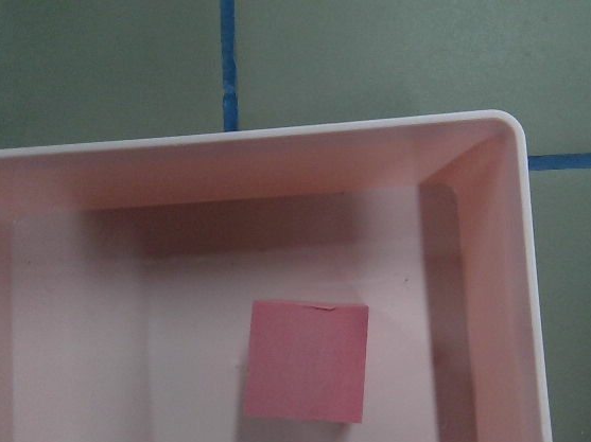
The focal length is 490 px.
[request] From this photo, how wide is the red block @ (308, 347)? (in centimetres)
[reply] 6.2cm.
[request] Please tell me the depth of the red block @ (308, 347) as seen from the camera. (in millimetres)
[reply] 261mm.
